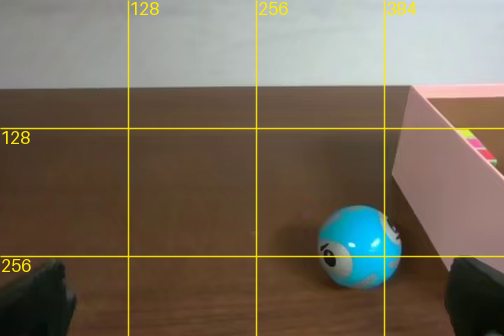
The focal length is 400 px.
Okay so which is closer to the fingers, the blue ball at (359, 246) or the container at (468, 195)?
blue ball
